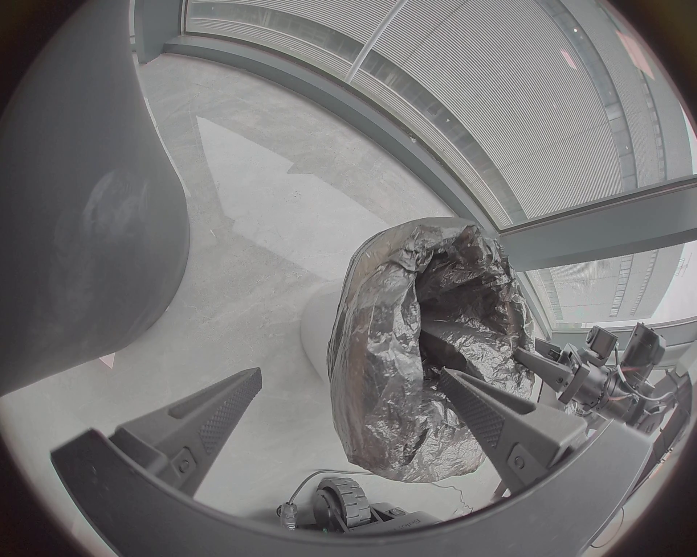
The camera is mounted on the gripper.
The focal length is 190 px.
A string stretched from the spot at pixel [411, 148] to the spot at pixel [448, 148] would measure 12.2 cm.
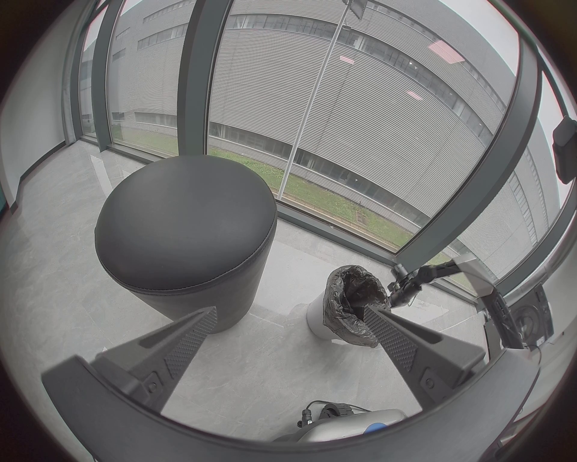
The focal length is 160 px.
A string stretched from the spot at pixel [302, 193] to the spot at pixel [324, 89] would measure 52.1 cm.
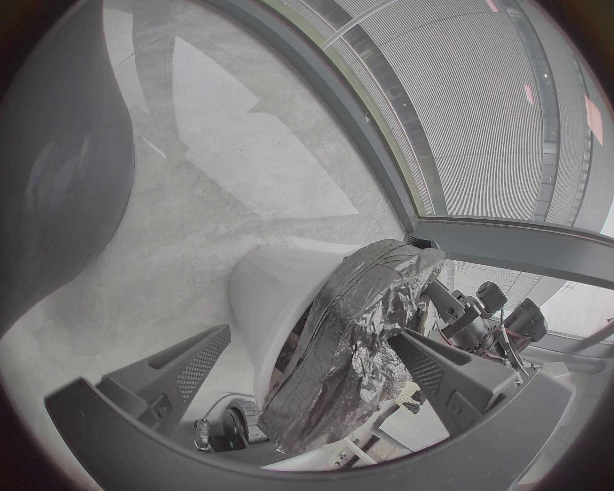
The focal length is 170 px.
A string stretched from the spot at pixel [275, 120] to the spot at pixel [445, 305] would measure 43.8 cm.
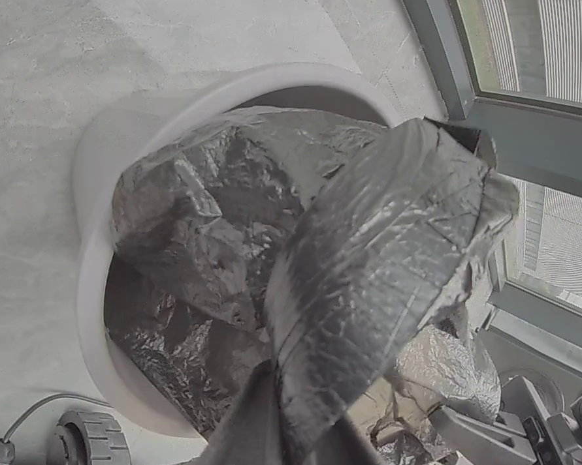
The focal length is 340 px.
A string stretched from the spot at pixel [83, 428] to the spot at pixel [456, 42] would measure 86.0 cm.
